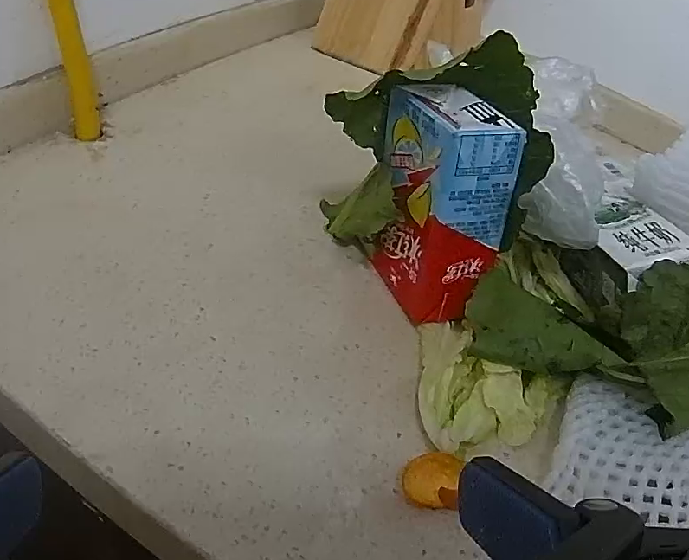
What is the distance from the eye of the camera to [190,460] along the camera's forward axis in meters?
0.258

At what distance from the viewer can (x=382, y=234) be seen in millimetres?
360

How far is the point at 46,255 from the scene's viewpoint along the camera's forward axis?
0.335 meters

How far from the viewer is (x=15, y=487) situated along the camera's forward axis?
10.7cm

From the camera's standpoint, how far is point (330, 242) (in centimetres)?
38.7

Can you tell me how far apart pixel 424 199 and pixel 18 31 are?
0.297m

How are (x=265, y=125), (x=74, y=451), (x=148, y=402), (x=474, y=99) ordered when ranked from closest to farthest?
1. (x=74, y=451)
2. (x=148, y=402)
3. (x=474, y=99)
4. (x=265, y=125)

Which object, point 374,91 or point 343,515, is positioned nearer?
point 343,515

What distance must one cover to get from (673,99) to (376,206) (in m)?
0.405

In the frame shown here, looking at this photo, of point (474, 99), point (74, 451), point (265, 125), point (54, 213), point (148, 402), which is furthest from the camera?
point (265, 125)

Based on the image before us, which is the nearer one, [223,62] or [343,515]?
[343,515]

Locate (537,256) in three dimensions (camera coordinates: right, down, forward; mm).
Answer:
(115, -14, 372)

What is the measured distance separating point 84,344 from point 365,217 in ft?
0.565

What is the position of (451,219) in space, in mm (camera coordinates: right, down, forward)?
(51, -29, 306)

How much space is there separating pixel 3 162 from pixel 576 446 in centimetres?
39.5

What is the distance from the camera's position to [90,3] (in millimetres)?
426

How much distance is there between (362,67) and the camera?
613 millimetres

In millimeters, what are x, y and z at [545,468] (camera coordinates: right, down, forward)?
(97, 87, 287)

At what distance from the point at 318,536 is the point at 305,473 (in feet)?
0.098

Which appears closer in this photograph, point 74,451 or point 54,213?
point 74,451

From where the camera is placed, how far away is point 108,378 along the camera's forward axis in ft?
0.921

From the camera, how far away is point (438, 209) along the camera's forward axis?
0.996ft

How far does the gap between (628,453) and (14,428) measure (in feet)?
0.958
